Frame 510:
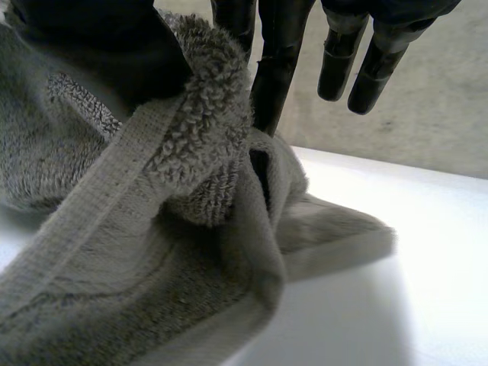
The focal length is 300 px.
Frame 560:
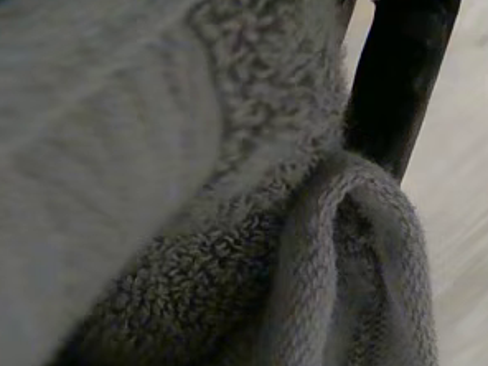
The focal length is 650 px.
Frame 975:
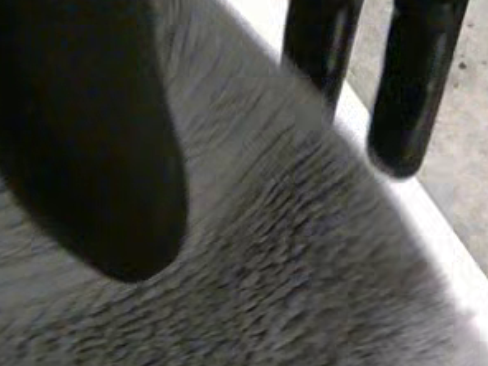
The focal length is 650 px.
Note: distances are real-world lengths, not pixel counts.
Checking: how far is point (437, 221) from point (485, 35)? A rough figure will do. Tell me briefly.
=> 14 centimetres
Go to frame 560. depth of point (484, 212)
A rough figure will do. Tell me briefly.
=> Roughly 59 centimetres.
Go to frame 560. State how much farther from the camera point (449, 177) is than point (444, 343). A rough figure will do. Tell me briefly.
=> 9 centimetres behind.
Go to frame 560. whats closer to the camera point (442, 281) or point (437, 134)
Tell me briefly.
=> Closer: point (442, 281)
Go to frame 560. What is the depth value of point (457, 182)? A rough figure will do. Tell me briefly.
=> Depth: 62 centimetres.
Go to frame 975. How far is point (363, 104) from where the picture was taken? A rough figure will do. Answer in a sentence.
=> It's 52 centimetres away.
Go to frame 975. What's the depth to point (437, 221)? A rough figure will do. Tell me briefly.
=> Depth: 47 centimetres.
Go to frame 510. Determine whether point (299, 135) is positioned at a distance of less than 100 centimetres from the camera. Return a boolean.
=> true
